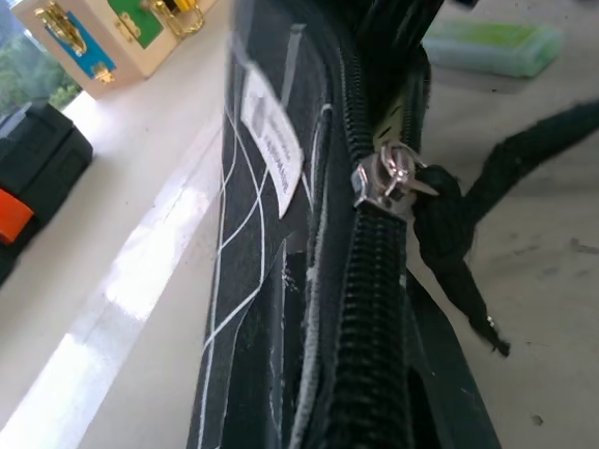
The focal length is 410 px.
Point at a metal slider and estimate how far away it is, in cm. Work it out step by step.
Pixel: (383, 179)
Edges: (367, 157), (410, 208)
Size in the image = sqrt((410 - 367)**2 + (208 - 157)**2) = 67 px
True size ~ 1.1 cm
Distance = focal length * true size / size in the image = 410 * 1.1 / 67 = 6.7 cm
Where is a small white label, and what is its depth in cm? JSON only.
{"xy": [265, 119], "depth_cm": 11.9}
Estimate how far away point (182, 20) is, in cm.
44.7
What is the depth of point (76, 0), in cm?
36.9
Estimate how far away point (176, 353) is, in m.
0.156
